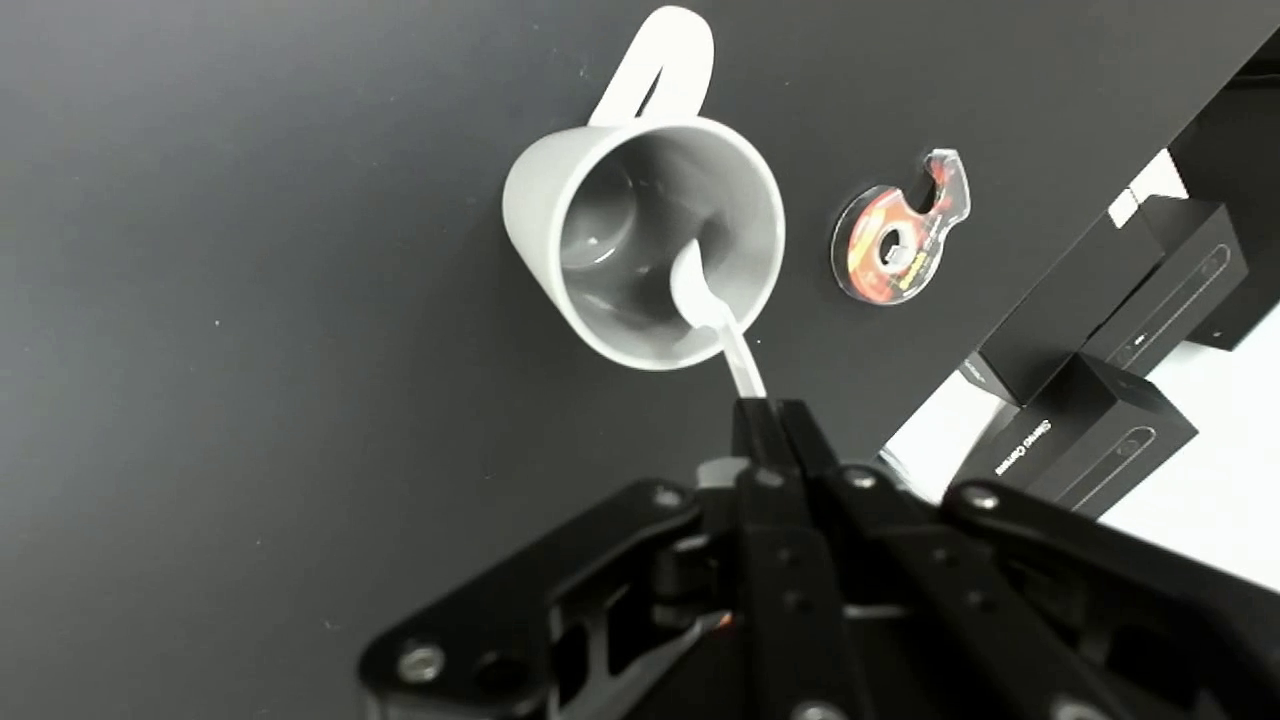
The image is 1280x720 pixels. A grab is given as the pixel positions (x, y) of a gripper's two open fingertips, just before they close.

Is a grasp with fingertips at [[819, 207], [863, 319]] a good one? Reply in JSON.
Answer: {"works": false, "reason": "slips"}

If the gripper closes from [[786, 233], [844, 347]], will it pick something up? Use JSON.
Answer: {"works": false, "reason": "misses"}

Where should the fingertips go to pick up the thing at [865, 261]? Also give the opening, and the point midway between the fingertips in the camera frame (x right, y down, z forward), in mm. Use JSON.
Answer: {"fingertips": [[844, 307], [907, 184]], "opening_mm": 77, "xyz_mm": [133, -67, 423]}

